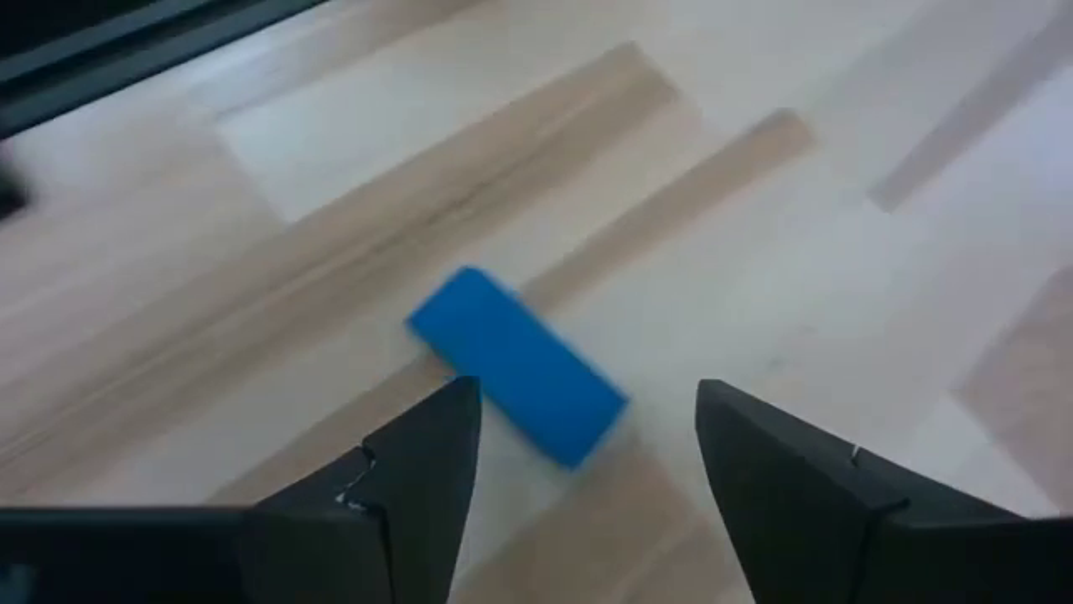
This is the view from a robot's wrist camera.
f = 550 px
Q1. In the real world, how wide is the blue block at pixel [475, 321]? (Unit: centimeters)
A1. 2.0 centimeters

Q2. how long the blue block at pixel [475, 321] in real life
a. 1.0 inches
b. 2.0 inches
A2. b

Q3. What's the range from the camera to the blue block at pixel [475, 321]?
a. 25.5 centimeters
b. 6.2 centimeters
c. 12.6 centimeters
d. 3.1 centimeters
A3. c

